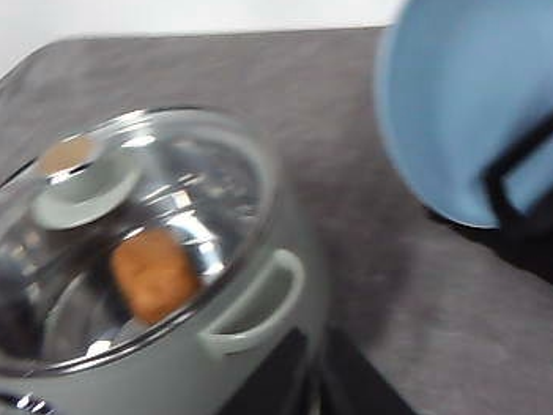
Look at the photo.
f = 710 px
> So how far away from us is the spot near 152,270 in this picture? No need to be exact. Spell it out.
forty-nine centimetres
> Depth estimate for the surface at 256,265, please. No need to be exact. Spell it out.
forty-two centimetres
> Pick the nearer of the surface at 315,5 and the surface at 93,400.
the surface at 93,400
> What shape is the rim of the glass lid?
Round
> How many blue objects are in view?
One
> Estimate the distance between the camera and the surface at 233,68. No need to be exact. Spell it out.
eighty-six centimetres
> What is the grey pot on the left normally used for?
It is used for cooking food.
